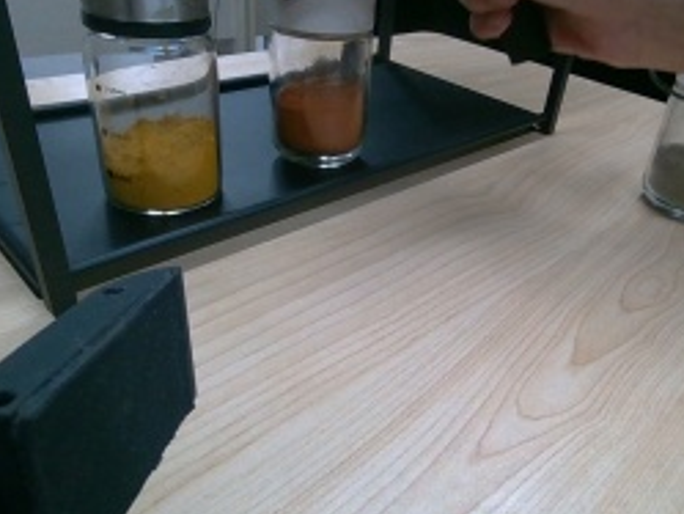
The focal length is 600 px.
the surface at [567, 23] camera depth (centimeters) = 31.8
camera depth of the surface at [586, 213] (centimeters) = 37.1
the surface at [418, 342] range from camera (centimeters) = 24.5
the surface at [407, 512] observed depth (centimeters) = 17.5
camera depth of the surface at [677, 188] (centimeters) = 37.3
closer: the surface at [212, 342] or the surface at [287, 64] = surface at [212, 342]
